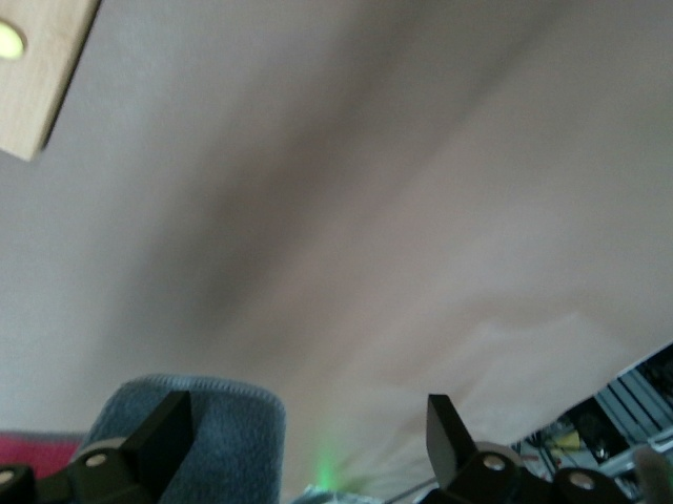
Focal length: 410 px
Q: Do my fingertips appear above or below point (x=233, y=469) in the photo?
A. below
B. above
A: B
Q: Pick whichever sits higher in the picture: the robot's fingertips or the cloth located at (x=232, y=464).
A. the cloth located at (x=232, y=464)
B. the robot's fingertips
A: B
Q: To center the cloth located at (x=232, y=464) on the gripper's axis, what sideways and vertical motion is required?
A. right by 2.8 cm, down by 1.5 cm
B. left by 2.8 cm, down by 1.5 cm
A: B
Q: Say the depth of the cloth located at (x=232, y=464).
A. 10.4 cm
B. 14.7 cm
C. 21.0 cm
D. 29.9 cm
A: B
